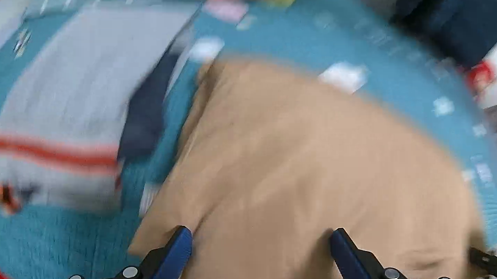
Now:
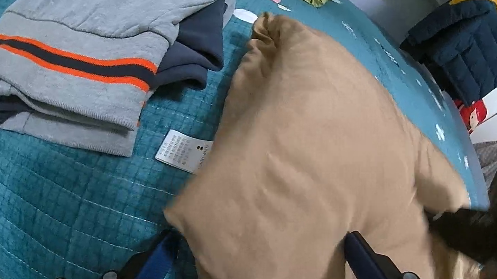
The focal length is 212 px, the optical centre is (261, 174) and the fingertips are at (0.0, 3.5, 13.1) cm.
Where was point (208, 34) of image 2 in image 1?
[150, 106]
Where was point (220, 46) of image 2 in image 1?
[160, 115]
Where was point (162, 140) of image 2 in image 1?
[141, 194]
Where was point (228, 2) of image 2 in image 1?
[180, 48]
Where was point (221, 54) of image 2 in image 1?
[163, 122]
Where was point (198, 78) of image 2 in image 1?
[147, 150]
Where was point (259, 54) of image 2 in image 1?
[197, 108]
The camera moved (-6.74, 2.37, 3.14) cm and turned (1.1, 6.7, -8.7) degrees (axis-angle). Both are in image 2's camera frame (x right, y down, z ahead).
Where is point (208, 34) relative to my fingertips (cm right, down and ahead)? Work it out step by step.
Same point in image 1: (150, 106)
Lens distortion: too large to triangulate
Estimated depth ≈ 11.8 cm
Right of the camera ≈ -3.6 cm
Down from the camera ≈ -9.6 cm
From the fingertips = (right, down, depth) - fingertips = (-3.6, -9.6, 11.8) - (0.0, 3.5, 13.1) = (-3.6, -13.1, -1.3) cm
Is that point where the fingertips would close? no
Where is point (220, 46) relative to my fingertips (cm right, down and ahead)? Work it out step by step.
Same point in image 1: (160, 115)
Lens distortion: too large to triangulate
Estimated depth ≈ 12.1 cm
Right of the camera ≈ -2.7 cm
Down from the camera ≈ -8.6 cm
From the fingertips = (right, down, depth) - fingertips = (-2.7, -8.6, 12.1) - (0.0, 3.5, 13.1) = (-2.7, -12.1, -1.0) cm
Is that point where the fingertips would close? no
